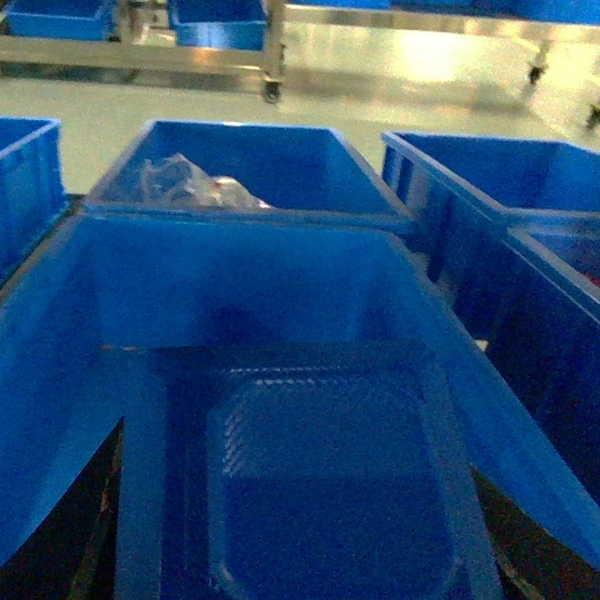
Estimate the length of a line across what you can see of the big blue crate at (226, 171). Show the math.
Real span: about 34.7 cm
Edges: (114, 164), (382, 182)
Span in pixels = sqrt((382 - 114)^2 + (182 - 164)^2) = 269 px
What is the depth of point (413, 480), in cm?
6.4
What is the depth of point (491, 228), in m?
0.54
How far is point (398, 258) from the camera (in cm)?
45.2
